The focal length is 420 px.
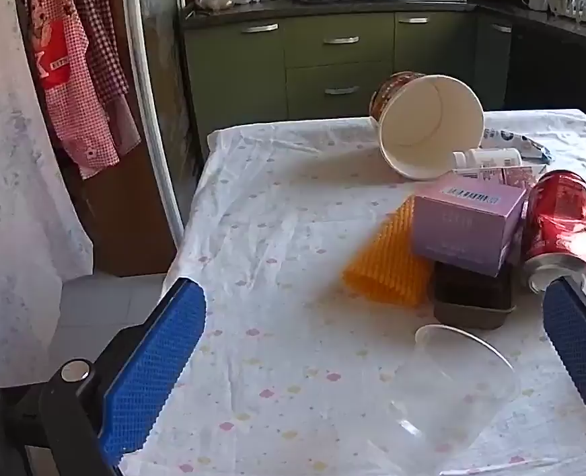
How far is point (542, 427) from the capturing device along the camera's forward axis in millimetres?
225

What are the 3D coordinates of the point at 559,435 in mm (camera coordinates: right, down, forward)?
(169, 144, 216)

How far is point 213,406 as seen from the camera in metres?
0.28

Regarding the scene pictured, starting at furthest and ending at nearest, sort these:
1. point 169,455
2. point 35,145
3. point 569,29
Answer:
point 569,29 > point 35,145 > point 169,455

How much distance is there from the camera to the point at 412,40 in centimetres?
154.9

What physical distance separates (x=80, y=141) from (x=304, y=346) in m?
0.98

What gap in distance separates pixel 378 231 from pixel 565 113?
0.44 meters

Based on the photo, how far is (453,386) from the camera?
0.882ft

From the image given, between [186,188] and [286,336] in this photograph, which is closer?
[286,336]

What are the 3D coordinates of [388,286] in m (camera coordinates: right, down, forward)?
(0.075, 0.040, 0.326)

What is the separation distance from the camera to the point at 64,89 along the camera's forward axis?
93.1 centimetres

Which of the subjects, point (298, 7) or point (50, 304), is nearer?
point (50, 304)

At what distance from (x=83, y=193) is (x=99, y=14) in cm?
56.0

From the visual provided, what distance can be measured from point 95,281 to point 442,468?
58.27 inches

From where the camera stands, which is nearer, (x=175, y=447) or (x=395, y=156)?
(x=175, y=447)

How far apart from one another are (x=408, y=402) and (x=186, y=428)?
0.15m

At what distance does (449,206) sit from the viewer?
0.30m

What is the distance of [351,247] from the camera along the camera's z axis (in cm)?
40.5

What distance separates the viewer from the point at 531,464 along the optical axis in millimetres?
207

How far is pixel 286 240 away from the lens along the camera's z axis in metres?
0.42

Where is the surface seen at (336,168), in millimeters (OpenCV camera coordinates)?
(56, -91, 533)

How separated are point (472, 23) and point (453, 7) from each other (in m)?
0.12

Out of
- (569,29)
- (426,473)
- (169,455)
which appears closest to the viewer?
(426,473)
